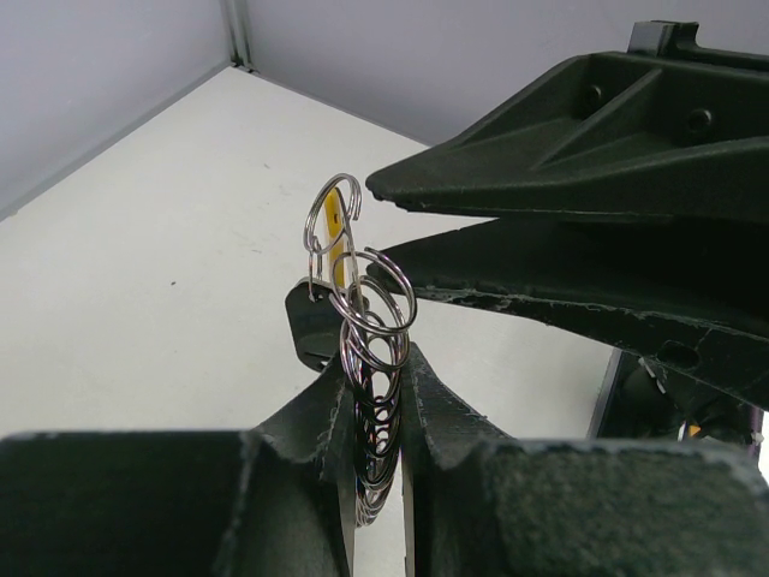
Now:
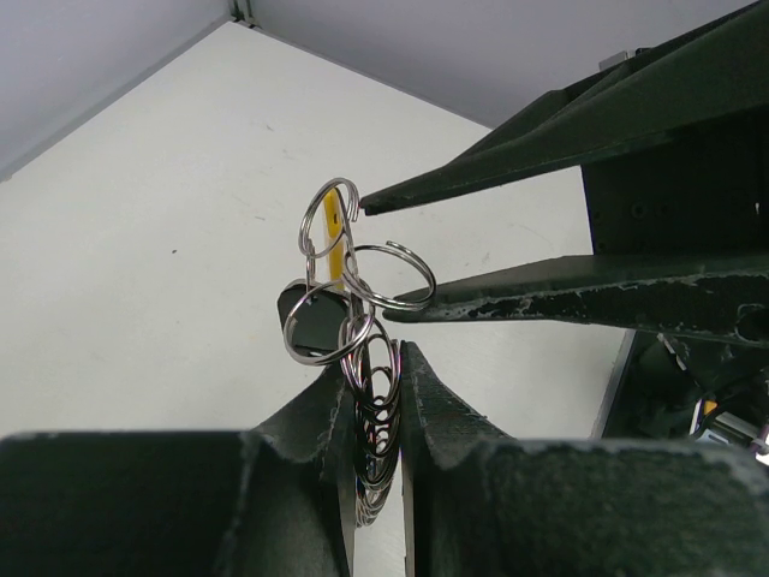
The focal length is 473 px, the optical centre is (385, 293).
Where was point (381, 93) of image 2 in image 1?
[373, 133]
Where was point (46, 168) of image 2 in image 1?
[50, 204]
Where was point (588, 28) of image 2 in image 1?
hidden
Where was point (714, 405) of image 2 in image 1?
[697, 429]
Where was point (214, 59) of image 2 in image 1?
[214, 101]
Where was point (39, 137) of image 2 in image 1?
[44, 174]
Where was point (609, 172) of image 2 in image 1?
moved
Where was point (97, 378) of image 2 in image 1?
[95, 406]
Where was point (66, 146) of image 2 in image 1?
[70, 182]
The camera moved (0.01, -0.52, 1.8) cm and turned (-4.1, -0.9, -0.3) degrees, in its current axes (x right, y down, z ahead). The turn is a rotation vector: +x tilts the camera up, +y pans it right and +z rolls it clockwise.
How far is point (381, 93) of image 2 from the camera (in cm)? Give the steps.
In image 1: (373, 133)
Lens distortion: small
With the camera's turn undone = (373, 133) rotated by (4.1, 0.9, 0.3) degrees = (381, 94)
Parallax in y = 94 − 93 = 1 px, too small to triangulate
Estimated depth ≈ 66.8 cm
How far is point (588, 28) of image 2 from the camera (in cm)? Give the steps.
In image 1: hidden, so can't triangulate
Estimated depth ≈ 55.1 cm
